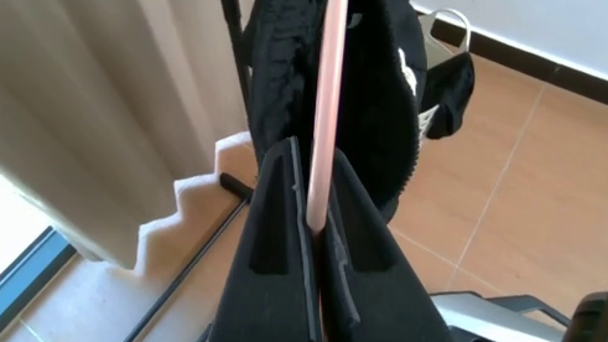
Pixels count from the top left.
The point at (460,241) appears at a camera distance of 1.27 m.
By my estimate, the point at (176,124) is 0.95 m from the camera.
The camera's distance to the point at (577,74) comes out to 1.50 m.
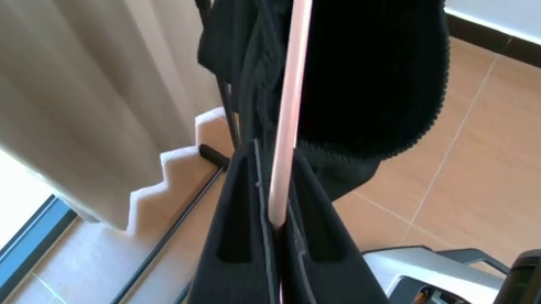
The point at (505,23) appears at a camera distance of 1.48 m.
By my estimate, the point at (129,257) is 1.15 m from the camera.
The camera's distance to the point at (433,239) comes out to 1.20 m.
